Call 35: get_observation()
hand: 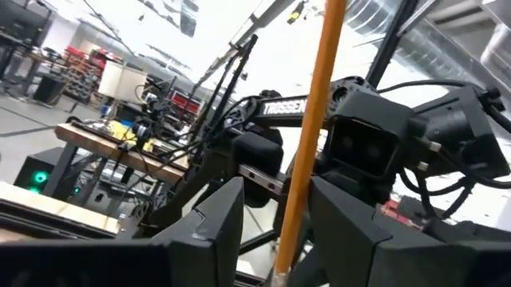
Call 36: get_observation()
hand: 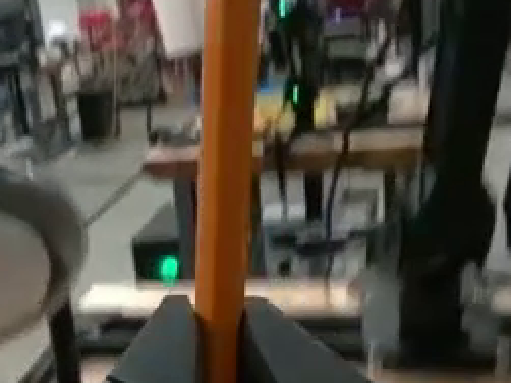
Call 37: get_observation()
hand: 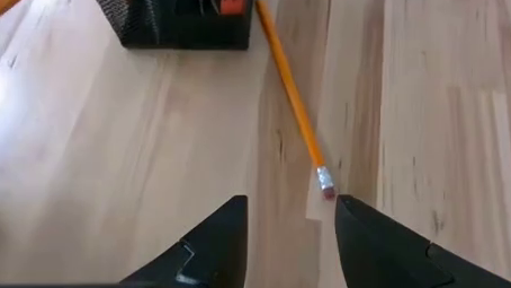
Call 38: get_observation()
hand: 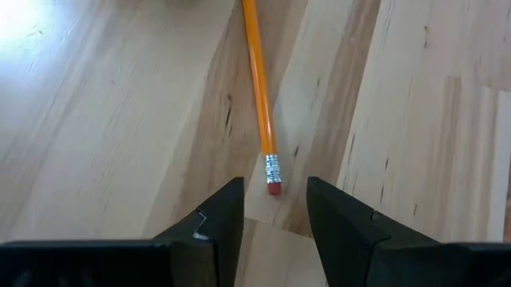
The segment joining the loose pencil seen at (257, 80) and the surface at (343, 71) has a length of 0.05 meters.
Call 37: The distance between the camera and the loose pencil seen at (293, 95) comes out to 0.27 meters.
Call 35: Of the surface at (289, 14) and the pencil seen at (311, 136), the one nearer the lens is the pencil seen at (311, 136).
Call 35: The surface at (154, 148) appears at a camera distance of 1.78 meters.
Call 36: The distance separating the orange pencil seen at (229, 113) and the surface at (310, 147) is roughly 1.54 meters.
